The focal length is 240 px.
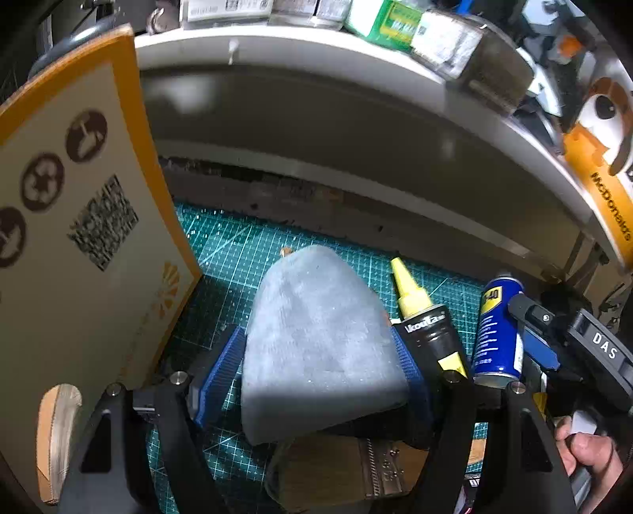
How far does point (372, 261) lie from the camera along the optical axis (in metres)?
0.198

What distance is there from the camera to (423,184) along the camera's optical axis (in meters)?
0.205

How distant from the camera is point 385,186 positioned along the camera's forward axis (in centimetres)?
21.3

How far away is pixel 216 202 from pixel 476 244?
27.1 centimetres

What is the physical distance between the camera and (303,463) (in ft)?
0.318

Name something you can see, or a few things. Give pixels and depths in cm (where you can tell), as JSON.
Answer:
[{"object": "green cutting mat", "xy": [237, 245], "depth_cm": 18.3}, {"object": "paint brush", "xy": [336, 471], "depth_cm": 9.7}, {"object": "black glue tube", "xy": [425, 320], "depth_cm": 14.5}, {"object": "cardboard box", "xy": [79, 237]}, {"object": "white shelf", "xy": [317, 51]}, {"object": "grey-blue cloth", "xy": [317, 324]}]

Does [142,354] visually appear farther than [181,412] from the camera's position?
Yes

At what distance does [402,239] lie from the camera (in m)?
0.215

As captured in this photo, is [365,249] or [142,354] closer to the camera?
[142,354]

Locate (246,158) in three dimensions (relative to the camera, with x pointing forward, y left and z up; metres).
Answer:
(0.208, 0.065, 0.100)

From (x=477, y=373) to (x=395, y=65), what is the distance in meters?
0.199

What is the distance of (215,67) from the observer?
81mm

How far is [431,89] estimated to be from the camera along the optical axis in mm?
76

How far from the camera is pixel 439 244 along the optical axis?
222 millimetres

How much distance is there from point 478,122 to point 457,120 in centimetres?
1.1

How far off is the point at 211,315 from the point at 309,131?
0.532ft

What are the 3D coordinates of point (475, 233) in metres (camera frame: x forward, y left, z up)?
(0.232, -0.180, 0.036)

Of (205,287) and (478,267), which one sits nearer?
(205,287)
